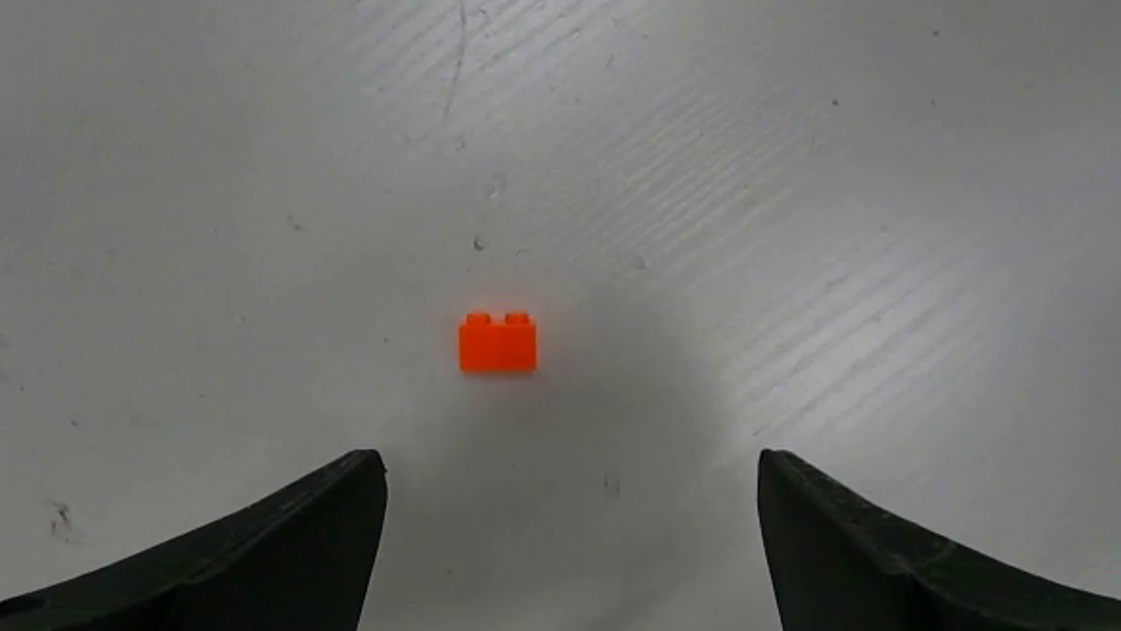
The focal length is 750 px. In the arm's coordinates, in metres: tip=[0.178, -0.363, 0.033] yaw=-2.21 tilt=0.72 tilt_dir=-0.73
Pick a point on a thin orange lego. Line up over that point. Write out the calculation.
Thin orange lego: pixel (494, 347)
Where the gripper would land: (562, 445)
Gap right in the image ≈ -0.014 m
Gap up in the image ≈ 0.023 m
Image right, in the arm's axes = (cos(yaw), sin(yaw)) = (cos(-2.21), sin(-2.21)) = (-0.597, -0.803)
Image up, in the arm's axes = (-sin(yaw), cos(yaw)) = (0.803, -0.597)
Move = gap right * image right + gap up * image up = -0.014 * (-0.597, -0.803) + 0.023 * (0.803, -0.597) = (0.027, -0.002) m
Target = tip + move = (0.178, -0.363) + (0.027, -0.002) = (0.205, -0.365) m
Distance to move = sqrt(0.027^2 + (-0.002)^2) = 0.027 m
Lined up before the move (within 0.02 m)? 0.027 >= 0.02, so no
